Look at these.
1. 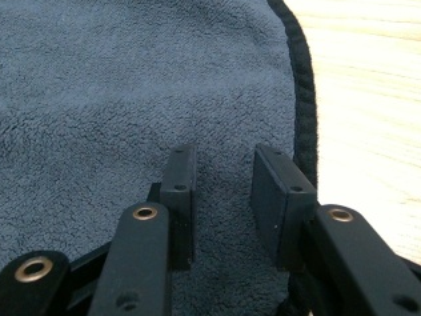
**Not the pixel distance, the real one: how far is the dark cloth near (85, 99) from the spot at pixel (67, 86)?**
Measured in 3D, the distance from the dark cloth near (85, 99) to the spot at pixel (67, 86) is 16 mm.

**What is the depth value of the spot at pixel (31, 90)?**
The spot at pixel (31, 90) lies at roughly 130 mm from the camera.

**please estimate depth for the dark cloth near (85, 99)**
The dark cloth near (85, 99) appears at a camera distance of 124 mm.

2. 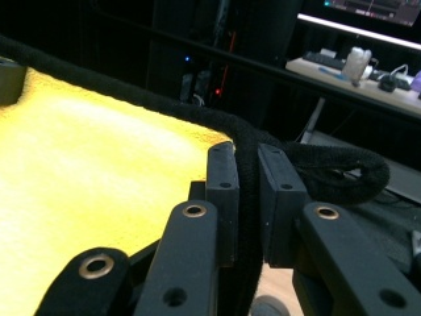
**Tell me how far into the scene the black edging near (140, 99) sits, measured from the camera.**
Along the camera's viewing axis, the black edging near (140, 99) is 141 mm out.

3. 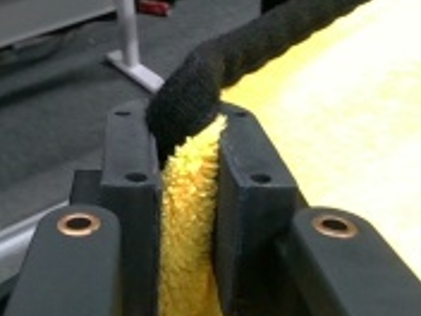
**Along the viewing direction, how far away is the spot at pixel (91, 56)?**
The spot at pixel (91, 56) lies at roughly 1909 mm from the camera.

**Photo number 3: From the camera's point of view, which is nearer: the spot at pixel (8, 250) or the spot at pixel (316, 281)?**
Of the spot at pixel (8, 250) and the spot at pixel (316, 281), nearest the camera position is the spot at pixel (316, 281).

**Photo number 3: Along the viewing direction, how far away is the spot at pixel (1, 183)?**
The camera is separated from the spot at pixel (1, 183) by 1379 mm.

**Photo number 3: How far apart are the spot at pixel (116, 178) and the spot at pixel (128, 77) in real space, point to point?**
Measured point to point, the spot at pixel (116, 178) and the spot at pixel (128, 77) are 1761 mm apart.

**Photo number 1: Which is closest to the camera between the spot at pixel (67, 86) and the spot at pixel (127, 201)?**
The spot at pixel (67, 86) and the spot at pixel (127, 201) differ in depth, and the closer of them is the spot at pixel (127, 201).

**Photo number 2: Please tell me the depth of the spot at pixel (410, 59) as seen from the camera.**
Seen from the camera, the spot at pixel (410, 59) lies at a depth of 1180 mm.

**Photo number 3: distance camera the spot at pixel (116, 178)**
By my estimate, the spot at pixel (116, 178) is 77 mm from the camera.

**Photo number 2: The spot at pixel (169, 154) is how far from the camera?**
The depth of the spot at pixel (169, 154) is 117 mm.

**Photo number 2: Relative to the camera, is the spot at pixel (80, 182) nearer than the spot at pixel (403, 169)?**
Yes

